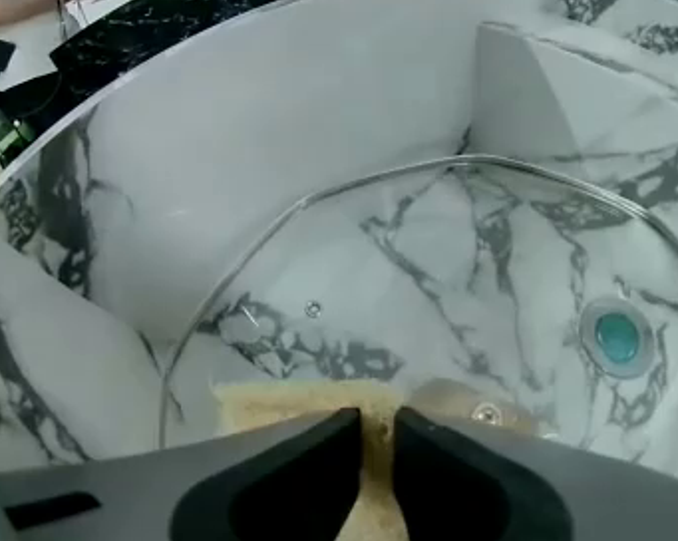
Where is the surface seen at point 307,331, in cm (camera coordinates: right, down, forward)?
(-2.2, 4.2, 20.6)

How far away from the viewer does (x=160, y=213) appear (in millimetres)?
157

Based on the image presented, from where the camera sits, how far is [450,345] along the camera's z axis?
0.18m

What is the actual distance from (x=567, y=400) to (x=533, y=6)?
291 millimetres

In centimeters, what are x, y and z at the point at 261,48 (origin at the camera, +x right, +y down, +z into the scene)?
(-4.0, -10.6, 12.5)

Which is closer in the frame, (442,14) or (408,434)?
(408,434)

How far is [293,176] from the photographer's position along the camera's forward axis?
0.19 m

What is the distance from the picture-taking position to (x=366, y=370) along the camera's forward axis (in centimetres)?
18.3

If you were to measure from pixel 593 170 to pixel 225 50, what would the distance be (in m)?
0.22

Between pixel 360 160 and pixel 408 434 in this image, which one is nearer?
pixel 408 434

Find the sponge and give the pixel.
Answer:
[285, 408]

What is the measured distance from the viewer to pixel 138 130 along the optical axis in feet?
0.40

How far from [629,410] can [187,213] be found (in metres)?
0.29

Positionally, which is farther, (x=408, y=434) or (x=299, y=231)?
(x=299, y=231)

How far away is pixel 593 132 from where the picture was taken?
135 millimetres

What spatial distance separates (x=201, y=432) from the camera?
18.2cm

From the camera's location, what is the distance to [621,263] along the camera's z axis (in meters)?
0.16

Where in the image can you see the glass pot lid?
(531, 273)

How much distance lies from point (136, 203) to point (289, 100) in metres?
0.10

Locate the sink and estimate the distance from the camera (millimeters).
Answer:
[233,128], 147 millimeters
